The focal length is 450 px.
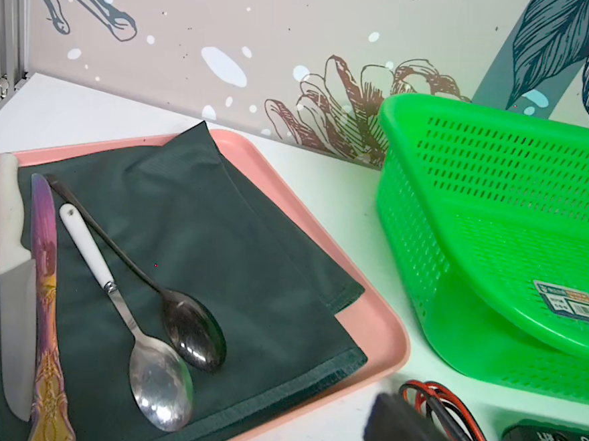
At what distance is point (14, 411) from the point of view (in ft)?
0.758

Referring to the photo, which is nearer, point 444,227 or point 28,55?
point 444,227

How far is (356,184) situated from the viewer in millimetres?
526

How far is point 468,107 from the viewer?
49.1 cm

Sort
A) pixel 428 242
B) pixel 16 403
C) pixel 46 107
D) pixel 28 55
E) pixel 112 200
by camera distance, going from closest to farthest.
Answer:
pixel 16 403, pixel 112 200, pixel 428 242, pixel 46 107, pixel 28 55

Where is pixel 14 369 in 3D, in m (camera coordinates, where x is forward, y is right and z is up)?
(0.242, -0.163, -0.085)

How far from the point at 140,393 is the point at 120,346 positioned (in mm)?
33

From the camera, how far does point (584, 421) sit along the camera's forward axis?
407mm

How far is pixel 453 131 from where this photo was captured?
496mm

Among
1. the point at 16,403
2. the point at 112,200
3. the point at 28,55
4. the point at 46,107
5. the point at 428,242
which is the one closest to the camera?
the point at 16,403

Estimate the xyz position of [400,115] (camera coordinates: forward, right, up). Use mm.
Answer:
(471, 94, 96)

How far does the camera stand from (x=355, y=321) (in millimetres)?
385

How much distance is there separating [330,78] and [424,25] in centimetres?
10.5

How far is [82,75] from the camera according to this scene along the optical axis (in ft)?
1.670

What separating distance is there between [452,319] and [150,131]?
12.11 inches

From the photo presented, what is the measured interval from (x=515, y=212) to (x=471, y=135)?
104mm

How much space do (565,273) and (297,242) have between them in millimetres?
266

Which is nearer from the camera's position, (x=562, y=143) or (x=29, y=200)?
(x=29, y=200)

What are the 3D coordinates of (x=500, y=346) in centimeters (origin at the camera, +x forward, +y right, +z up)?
(35.6, 12.3, -7.3)

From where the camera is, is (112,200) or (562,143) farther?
(562,143)

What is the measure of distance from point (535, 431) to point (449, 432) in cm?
6.1

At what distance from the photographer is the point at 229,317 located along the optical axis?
33.1cm

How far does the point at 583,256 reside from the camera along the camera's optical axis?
1.827ft
